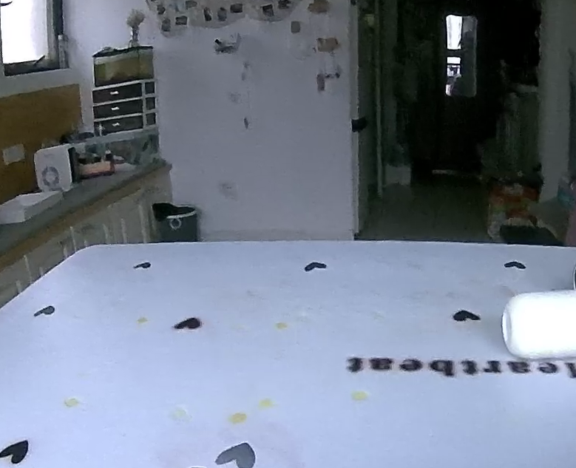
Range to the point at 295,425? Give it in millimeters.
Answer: 379
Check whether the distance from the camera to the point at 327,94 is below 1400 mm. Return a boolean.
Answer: False
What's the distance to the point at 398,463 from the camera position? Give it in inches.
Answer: 12.9
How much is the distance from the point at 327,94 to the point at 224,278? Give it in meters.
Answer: 2.335
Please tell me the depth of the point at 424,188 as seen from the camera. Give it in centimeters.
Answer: 404.3
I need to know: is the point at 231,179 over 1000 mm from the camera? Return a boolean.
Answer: True
